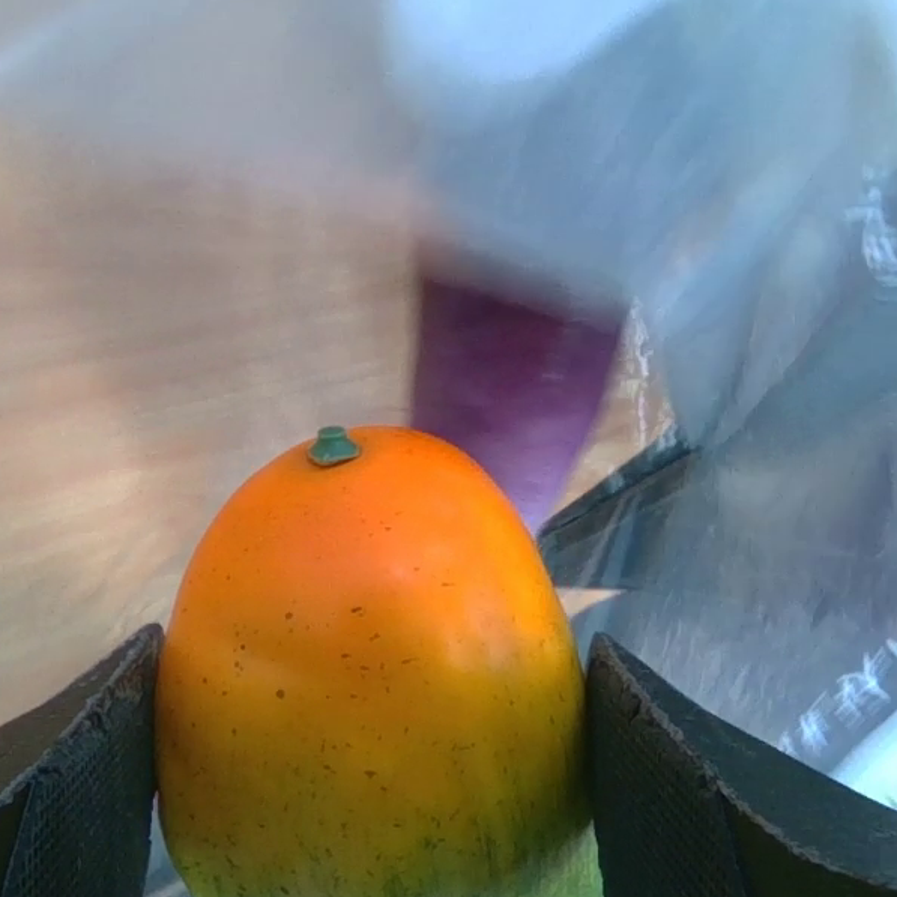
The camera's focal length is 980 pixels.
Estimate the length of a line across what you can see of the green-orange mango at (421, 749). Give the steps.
Actual size ≈ 5.8 cm
Endpoints: (157, 774), (583, 734)
Apparent size = sqrt((583 - 157)^2 + (774 - 734)^2) = 428 px
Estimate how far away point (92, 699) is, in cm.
11.6
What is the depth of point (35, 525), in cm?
27.4
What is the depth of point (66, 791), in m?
0.098
